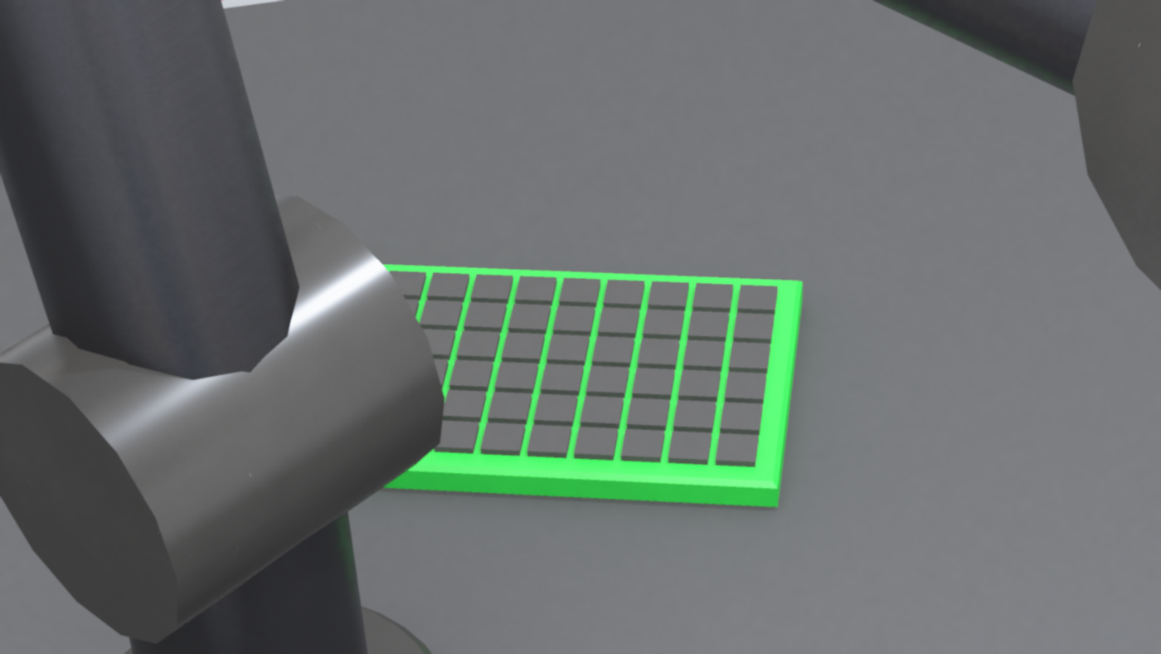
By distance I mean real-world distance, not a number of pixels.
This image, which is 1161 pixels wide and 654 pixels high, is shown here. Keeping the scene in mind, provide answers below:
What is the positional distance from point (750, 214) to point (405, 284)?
16.3 centimetres

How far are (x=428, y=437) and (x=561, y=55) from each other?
49.0cm

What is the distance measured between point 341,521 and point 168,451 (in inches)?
4.08

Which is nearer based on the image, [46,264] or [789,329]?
[46,264]

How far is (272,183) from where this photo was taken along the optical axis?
4.702 feet

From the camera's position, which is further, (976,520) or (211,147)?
(976,520)

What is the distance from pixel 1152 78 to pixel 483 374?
653 mm

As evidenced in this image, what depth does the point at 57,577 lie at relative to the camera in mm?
1044

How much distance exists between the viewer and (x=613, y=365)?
129.8cm

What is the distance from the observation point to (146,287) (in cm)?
95.9

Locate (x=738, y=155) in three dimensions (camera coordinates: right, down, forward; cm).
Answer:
(7.2, -7.8, 143.0)

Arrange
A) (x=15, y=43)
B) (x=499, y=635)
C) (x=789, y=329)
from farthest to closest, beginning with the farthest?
(x=789, y=329) → (x=499, y=635) → (x=15, y=43)

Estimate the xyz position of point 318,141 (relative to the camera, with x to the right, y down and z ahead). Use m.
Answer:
(-0.122, -0.086, 1.456)

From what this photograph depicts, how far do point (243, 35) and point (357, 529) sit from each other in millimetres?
361

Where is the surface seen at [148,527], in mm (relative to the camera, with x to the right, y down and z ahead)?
(-133, 62, 968)

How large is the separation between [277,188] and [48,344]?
45.0 cm

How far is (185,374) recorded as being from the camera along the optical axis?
0.976 meters

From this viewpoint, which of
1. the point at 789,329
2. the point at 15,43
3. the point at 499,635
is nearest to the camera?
the point at 15,43

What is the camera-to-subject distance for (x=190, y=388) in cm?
97.5

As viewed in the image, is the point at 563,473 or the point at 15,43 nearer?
the point at 15,43

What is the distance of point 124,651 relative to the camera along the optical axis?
1.207 meters

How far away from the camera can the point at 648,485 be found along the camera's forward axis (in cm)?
124.8

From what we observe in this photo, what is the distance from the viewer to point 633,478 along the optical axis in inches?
49.13
